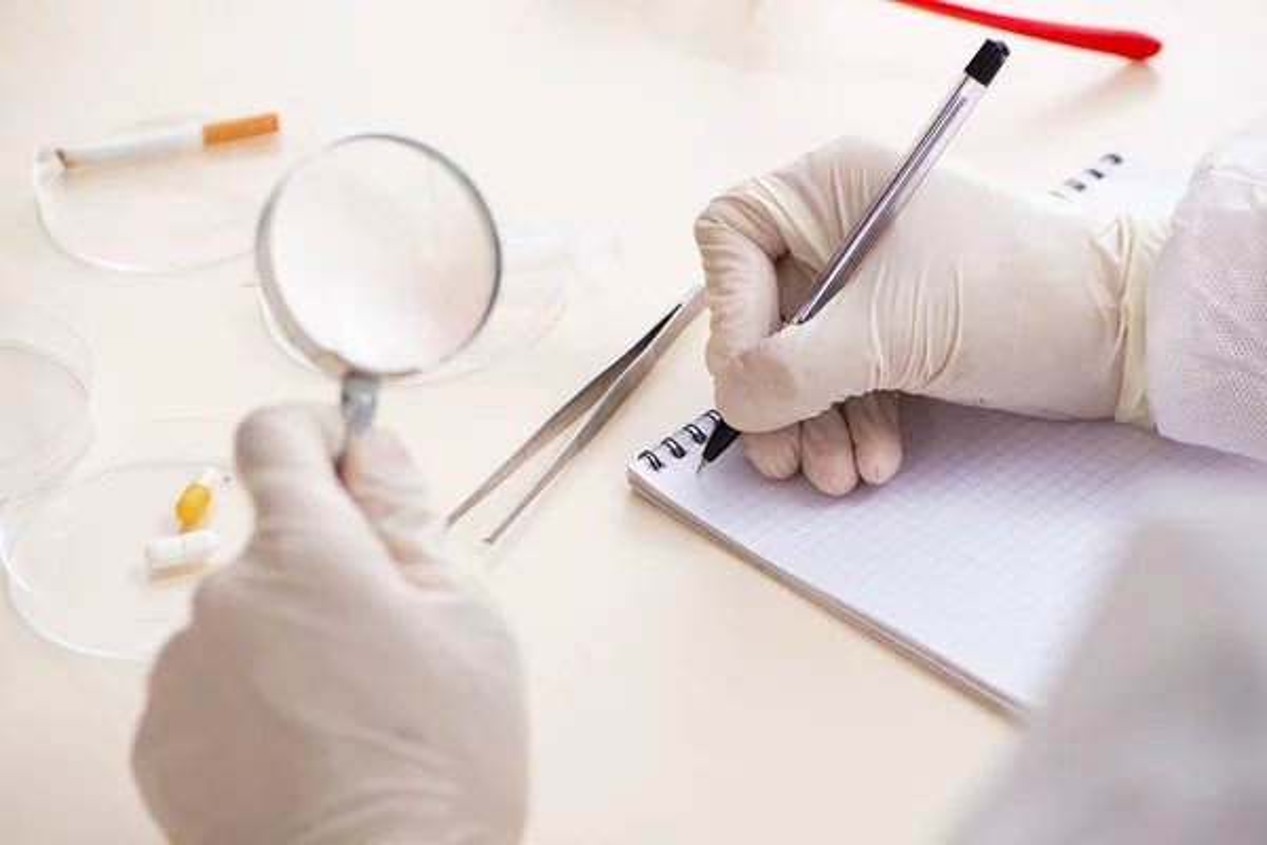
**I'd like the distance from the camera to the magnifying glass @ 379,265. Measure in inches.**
Roughly 21.0in.

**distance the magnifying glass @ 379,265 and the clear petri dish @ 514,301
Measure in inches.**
Approximately 7.4in.

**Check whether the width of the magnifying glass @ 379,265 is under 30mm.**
No

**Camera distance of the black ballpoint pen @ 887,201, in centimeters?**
The black ballpoint pen @ 887,201 sits about 64.8cm away.

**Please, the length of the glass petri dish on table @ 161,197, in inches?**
Around 3.4in, longest side.

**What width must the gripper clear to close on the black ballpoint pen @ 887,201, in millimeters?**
It measures about 8mm.

